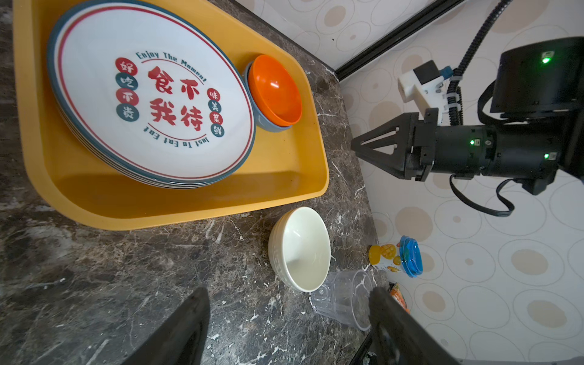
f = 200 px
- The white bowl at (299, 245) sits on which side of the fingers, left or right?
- right
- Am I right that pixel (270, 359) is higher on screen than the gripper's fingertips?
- no
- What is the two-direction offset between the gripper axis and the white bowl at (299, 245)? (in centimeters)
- 2.0 cm to the right / 16.3 cm down
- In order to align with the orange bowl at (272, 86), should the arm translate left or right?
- left
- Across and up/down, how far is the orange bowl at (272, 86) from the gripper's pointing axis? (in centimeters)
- 2.6 cm to the left / 6.7 cm up
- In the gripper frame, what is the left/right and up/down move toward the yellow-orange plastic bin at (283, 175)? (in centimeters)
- 0.8 cm to the left / 7.7 cm down
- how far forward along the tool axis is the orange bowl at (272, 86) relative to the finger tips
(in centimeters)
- 34.1 cm
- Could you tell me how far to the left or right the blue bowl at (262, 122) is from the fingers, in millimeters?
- 40 mm to the left
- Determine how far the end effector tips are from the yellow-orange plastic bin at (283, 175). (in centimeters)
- 30.5 cm
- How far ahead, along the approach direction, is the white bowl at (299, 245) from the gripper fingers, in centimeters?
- 21.2 cm
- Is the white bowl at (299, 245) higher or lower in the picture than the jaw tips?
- higher
